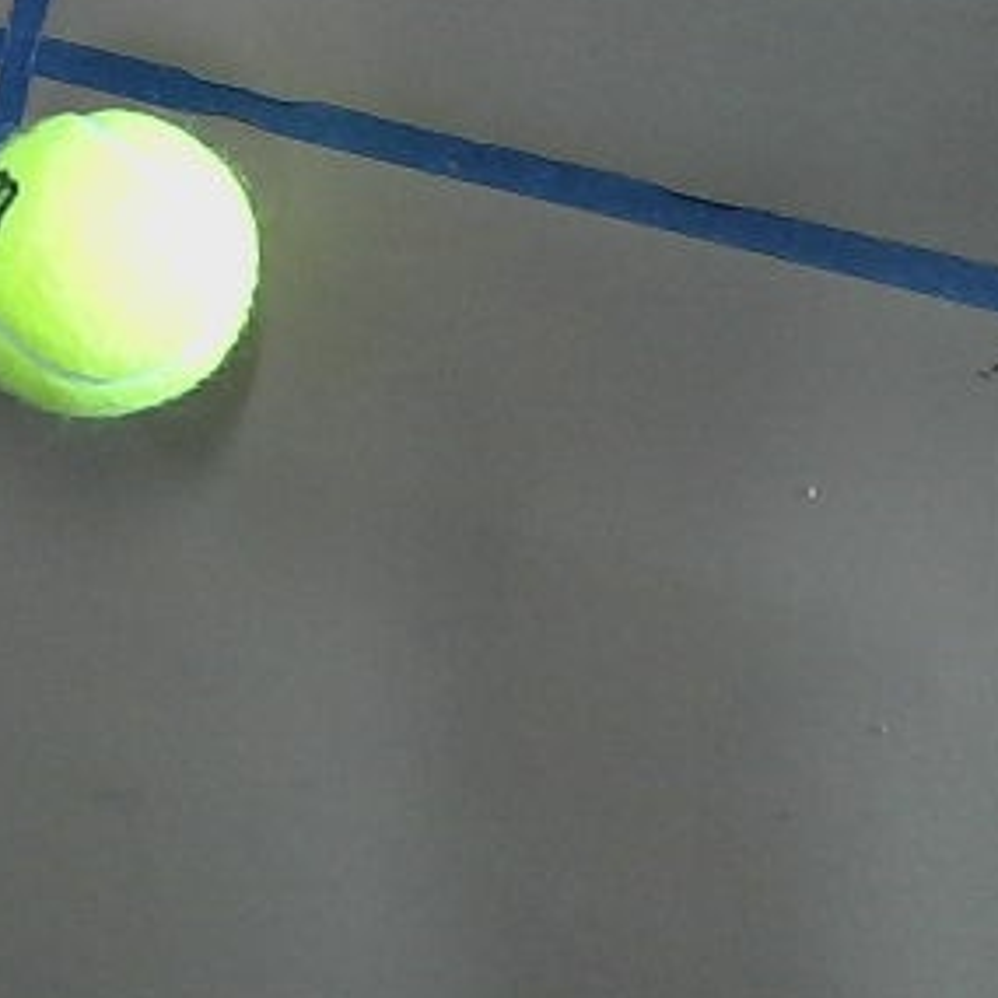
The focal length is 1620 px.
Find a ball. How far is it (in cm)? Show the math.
Pixel: (99, 257)
Edges: (101, 113), (101, 414)
Apparent size = 414 − 113 = 301 px
Actual size ≈ 6.4 cm
Depth = focal length × actual size ÷ apparent size = 1620 × 6.4 ÷ 301 = 34.4 cm
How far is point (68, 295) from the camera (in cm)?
33.1
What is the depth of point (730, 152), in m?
0.371
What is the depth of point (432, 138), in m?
0.384
